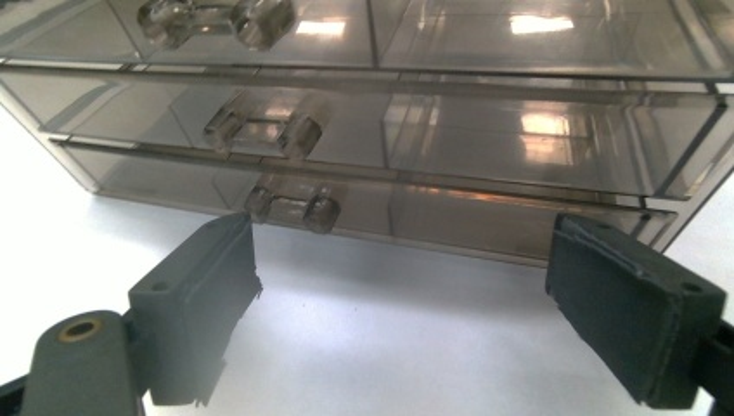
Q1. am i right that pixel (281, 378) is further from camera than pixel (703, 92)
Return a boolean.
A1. True

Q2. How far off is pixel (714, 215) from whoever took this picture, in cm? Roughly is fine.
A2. 13 centimeters.

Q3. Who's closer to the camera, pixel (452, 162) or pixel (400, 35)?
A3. Pixel (400, 35) is closer to the camera.

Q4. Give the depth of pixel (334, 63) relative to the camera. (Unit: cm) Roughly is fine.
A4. Pixel (334, 63) sits about 9 centimeters away.

